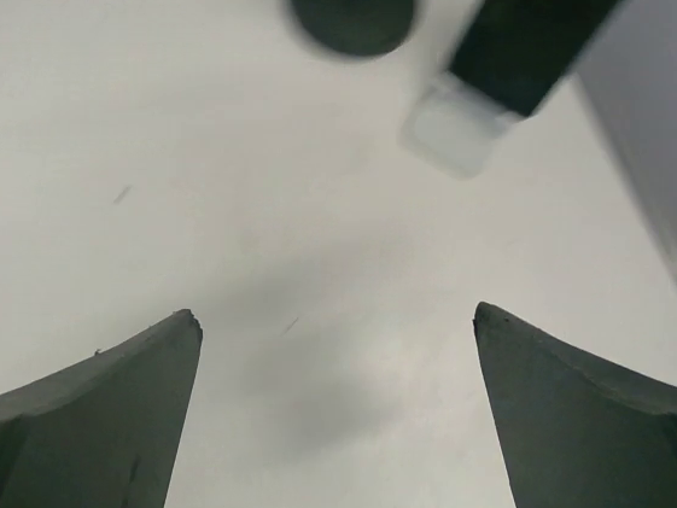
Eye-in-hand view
How much distance lies between the black phone near column 533, row 25 and the surface at column 40, row 126, point to point? Answer in a sentence.
Answer:
The distance is about 353 millimeters.
What's the distance from my viewpoint to the black phone near column 533, row 25? Answer in a sentence.
Answer:
I'd say 303 millimeters.
Quick check: how far is the surface at column 442, row 3 from the surface at column 145, row 296? Answer in a sentence.
Answer:
I'd say 336 millimeters.
Is the surface at column 35, row 209 further away from the camera than the surface at column 442, row 3?
Answer:
Nope.
Estimate the camera's range to the surface at column 497, row 203. Tell me briefly.
Answer:
360 millimeters.
For this image, determine the depth of the surface at column 401, row 305. Answer in a sentence.
Answer:
It's roughly 336 millimeters from the lens.
Camera-to-surface at column 233, row 6 range? Answer in a sentence.
Answer:
I'd say 382 millimeters.
How far into the scene is the surface at column 145, row 296, counting from the camera? Answer in a sentence.
Answer:
The camera is 324 millimeters from the surface at column 145, row 296.
